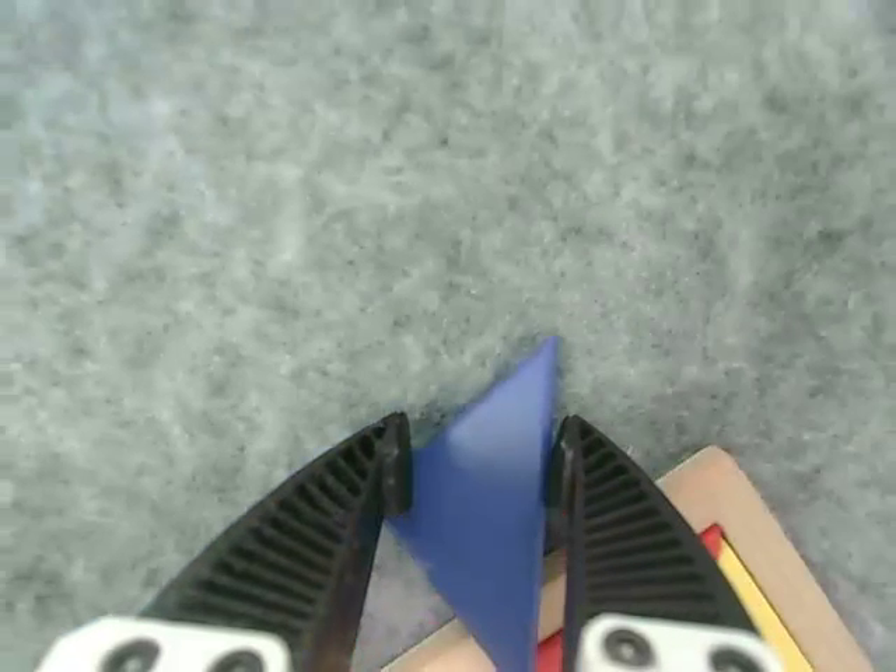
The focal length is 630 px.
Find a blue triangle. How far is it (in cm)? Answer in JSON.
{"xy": [473, 524], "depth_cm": 12.5}
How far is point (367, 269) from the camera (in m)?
0.14
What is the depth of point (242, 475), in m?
0.14
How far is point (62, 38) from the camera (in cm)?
13.1
